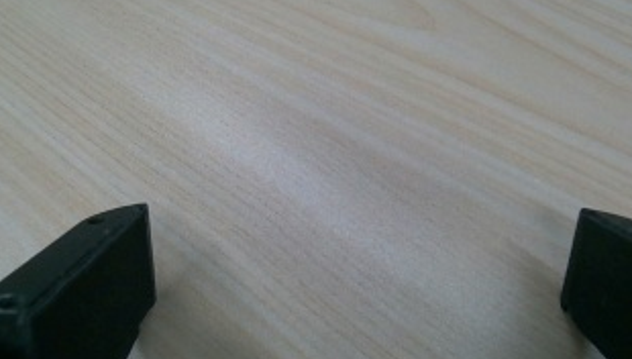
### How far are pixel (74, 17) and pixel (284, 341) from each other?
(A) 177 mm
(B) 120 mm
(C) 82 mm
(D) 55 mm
B

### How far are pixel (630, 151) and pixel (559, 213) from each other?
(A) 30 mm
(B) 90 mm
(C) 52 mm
A

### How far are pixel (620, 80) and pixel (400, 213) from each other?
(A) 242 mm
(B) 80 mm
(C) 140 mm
B

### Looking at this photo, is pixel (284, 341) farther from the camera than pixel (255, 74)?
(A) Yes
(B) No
B

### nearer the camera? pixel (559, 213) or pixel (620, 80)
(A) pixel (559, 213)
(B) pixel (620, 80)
A

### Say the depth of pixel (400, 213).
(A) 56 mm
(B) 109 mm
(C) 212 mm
B

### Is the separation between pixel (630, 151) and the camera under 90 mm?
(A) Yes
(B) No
B

